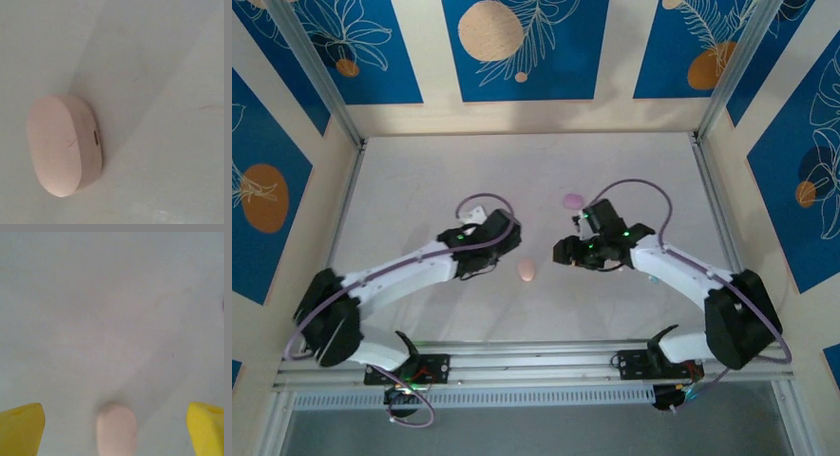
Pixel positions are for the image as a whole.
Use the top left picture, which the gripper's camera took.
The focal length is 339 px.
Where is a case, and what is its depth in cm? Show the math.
Position in the image: (64, 145)
Opposite edges: (54, 95), (76, 189)
Span in pixels = sqrt((76 - 54)^2 + (189 - 95)^2) = 97 px
Real span: about 5.6 cm
Depth = focal length * real span / span in pixels = 339 * 5.6 / 97 = 19.6 cm
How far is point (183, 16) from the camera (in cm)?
16.1
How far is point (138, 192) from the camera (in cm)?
19.4
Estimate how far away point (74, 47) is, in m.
0.20
